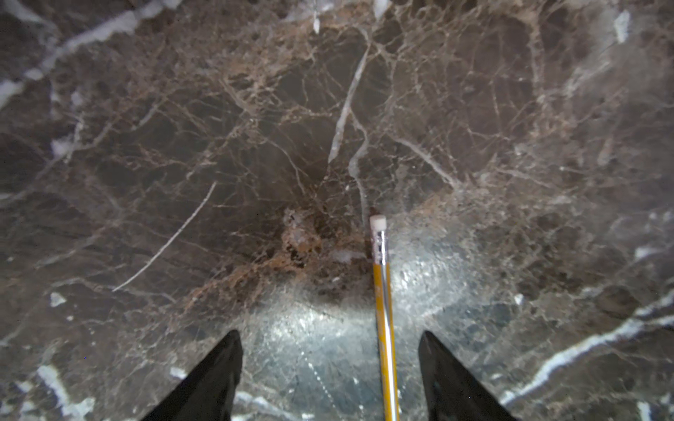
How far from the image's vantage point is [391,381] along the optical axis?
119 millimetres

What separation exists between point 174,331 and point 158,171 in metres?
0.07

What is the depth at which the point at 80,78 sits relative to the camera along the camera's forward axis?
0.09 meters

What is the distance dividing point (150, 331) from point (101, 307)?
2.3 cm

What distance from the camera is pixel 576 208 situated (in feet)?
0.37

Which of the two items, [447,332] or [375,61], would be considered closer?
[375,61]

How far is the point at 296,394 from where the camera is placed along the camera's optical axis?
0.12 metres

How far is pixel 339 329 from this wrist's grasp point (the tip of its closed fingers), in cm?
2.2

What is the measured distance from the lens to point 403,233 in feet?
0.36

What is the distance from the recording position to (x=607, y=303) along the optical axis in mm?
124

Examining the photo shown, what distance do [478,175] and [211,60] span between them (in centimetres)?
12.2

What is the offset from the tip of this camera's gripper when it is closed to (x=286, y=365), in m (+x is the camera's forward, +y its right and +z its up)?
(0.023, -0.022, -0.022)

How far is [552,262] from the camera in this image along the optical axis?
4.62 inches

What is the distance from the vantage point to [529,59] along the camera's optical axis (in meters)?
0.10

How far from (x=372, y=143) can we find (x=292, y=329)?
9.0 cm

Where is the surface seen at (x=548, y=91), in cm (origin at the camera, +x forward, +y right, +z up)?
(10.3, 9.5, 4.9)

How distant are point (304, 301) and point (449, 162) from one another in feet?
0.29

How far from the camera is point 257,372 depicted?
0.386 ft

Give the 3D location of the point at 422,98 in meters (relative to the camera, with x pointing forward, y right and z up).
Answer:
(0.100, 0.039, 0.044)

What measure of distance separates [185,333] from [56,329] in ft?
0.19

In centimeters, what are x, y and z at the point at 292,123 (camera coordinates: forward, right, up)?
(9.8, -1.5, 3.4)

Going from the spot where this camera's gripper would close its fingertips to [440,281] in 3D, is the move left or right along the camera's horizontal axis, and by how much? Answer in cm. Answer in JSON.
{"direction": "right", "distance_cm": 5.4}

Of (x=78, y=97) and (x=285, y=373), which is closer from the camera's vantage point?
(x=78, y=97)

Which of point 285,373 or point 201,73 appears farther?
point 285,373

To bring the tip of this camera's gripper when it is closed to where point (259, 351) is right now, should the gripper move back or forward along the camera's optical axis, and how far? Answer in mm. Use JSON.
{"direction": "forward", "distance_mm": 21}
